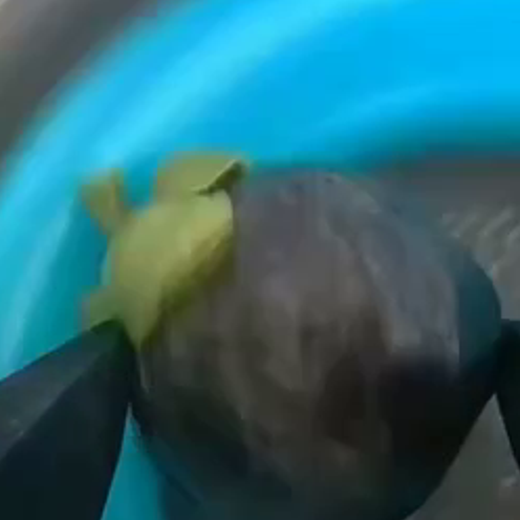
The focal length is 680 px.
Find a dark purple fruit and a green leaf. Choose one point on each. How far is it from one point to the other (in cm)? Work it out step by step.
Dark purple fruit: pixel (300, 407), depth ≈ 9.0 cm
Green leaf: pixel (168, 258), depth ≈ 9.9 cm
Offset in the image plane ≈ 2.7 cm
Depth offset = 9.9 − 9.0 = 0.9 cm
Distance = √(offset in the image plane² + depth offset²) = √(2.7² + 0.9²) = 2.8 cm
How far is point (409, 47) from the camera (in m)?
0.13
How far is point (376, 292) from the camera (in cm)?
9.2
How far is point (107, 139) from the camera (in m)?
0.12
